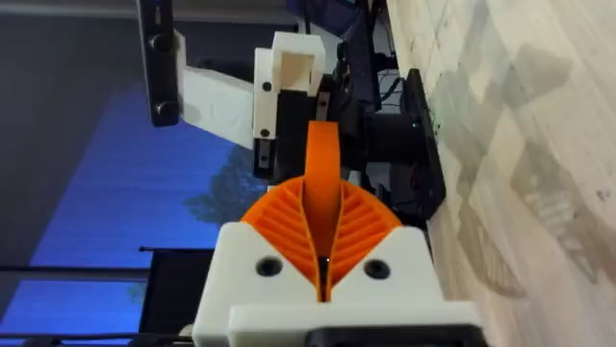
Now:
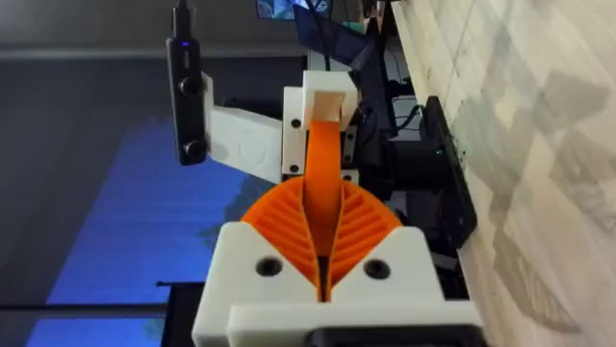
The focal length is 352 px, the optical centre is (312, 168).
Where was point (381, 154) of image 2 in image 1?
[359, 126]
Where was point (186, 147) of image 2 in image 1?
[157, 108]
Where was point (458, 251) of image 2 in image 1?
[427, 222]
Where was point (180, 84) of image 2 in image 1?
[151, 41]
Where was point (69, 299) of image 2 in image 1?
[52, 262]
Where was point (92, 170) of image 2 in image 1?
[74, 133]
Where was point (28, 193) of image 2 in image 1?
[6, 154]
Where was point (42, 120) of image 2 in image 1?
[20, 80]
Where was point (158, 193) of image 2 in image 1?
[142, 159]
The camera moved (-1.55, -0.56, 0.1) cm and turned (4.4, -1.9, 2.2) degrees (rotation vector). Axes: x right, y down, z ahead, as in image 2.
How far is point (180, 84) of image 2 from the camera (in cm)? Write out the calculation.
Match in image 1: (151, 41)
Lens distortion: small
With the camera's turn undone = (151, 41) rotated by (-4.4, 1.9, -2.2) degrees = (164, 78)
Disparity in x = 164 − 180 = -16 px
Pixels from centre = 164 − 312 = -148 px
Depth = (focal length × move right − pixels from centre × move ahead) ÷ disparity = (352 × (-1.55) − (-148) × 0.1) ÷ (-16) = (-545.6 − (-14.8)) ÷ (-16) = -530.8 ÷ (-16) = 33.2 cm
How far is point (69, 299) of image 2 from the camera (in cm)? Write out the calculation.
Match in image 1: (52, 262)
Lens distortion: small
With the camera's turn undone = (52, 262) rotated by (-4.4, 1.9, -2.2) degrees = (68, 299)
Disparity in x = 68 − 69 = -1 px, too small to triangulate
Estimated depth ≈ 267.4 cm
